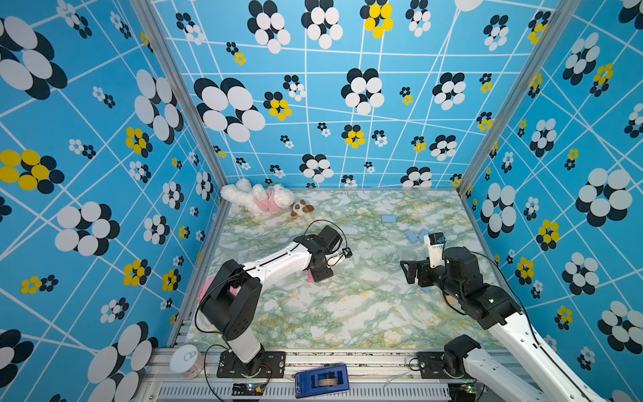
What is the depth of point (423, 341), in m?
0.796
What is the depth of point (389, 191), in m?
1.217
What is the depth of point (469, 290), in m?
0.548
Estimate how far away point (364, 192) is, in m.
1.222
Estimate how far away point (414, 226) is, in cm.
108.8
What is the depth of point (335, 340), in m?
0.800
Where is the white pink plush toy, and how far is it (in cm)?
(257, 199), 103.6 cm
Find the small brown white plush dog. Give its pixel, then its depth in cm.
(300, 208), 111.2 cm
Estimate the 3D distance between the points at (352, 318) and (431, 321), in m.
0.265
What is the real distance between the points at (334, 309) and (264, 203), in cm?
51.5
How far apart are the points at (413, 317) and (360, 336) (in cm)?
19.5
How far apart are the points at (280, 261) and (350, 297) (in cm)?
43.7
